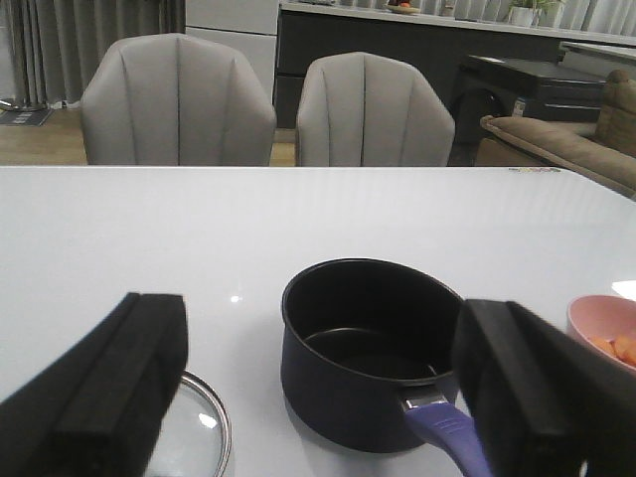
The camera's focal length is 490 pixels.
I'd like the distance from the camera to the surface at (569, 92). Answer in a sentence.
It's about 196.2 cm away.
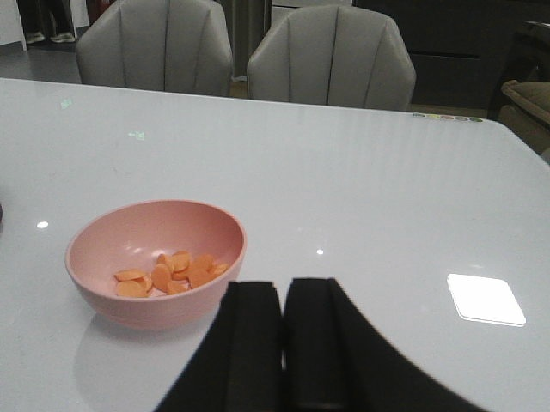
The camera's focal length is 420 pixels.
I'd like the distance from the camera to the surface at (98, 293). Answer in a sentence.
It's about 27.7 cm away.
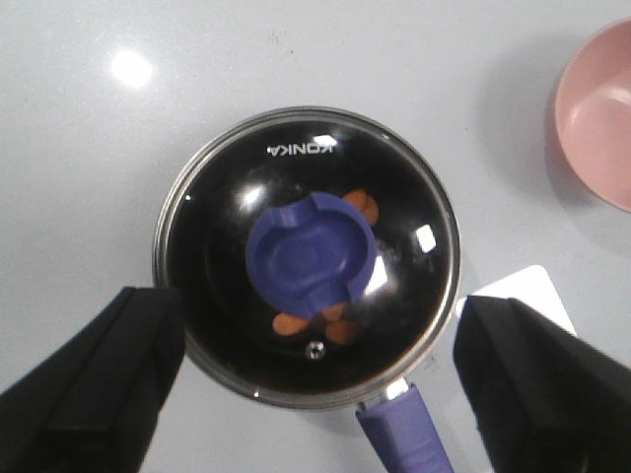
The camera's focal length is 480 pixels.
I'd like the distance from the camera to the surface at (510, 323). Answer in a sentence.
It's about 9.4 cm away.
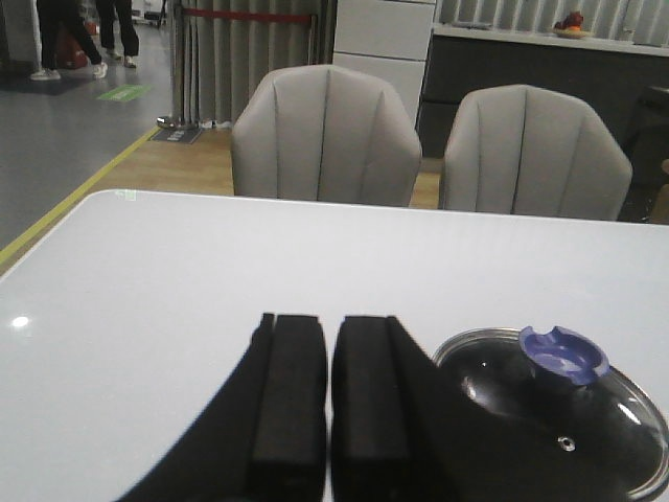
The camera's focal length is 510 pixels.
I'd like the distance from the camera to the surface at (167, 315). Answer in a sentence.
It's about 58.9 cm away.
